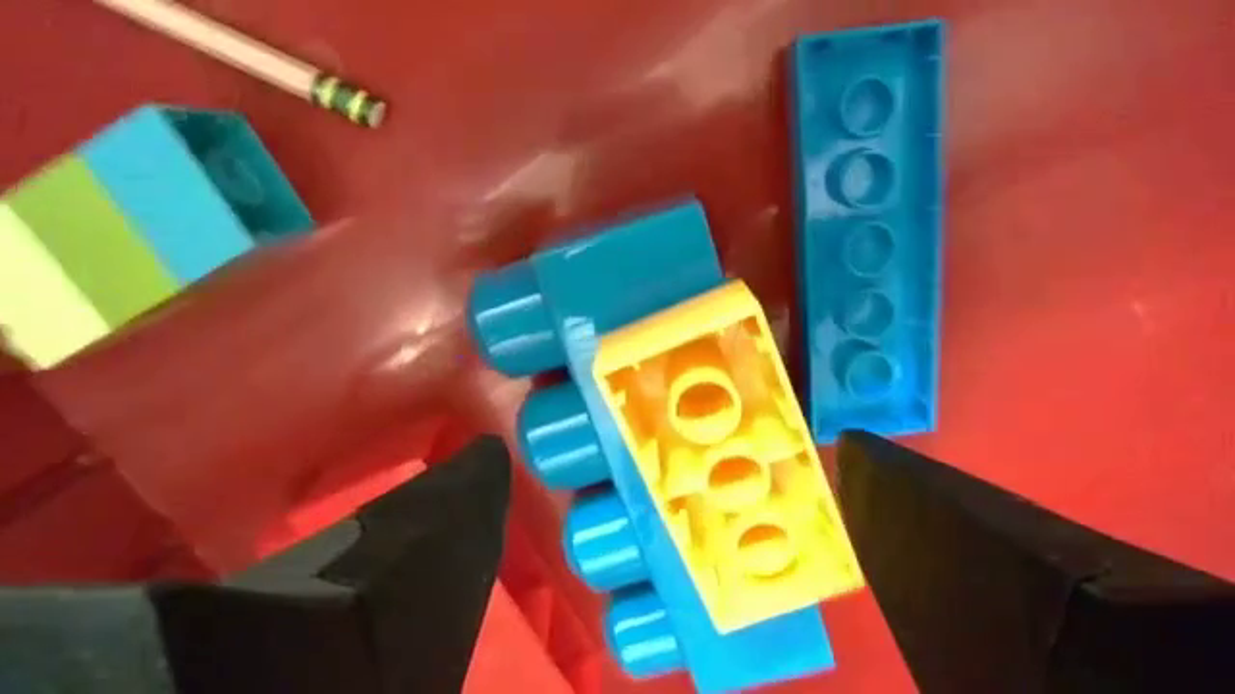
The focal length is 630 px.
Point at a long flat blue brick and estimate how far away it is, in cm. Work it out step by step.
Location: (871, 230)
Endpoints: (799, 233), (940, 233)
Apparent size = 940 − 799 = 141 px
Real size ≈ 3.3 cm
Distance = focal length × real size ÷ apparent size = 630 × 3.3 ÷ 141 = 14.7 cm
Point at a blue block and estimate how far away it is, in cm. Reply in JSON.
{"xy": [560, 434], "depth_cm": 13.2}
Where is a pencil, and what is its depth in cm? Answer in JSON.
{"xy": [253, 47], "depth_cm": 13.9}
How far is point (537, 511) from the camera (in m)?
0.174
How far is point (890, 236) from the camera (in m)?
0.145
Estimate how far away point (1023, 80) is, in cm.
14.8
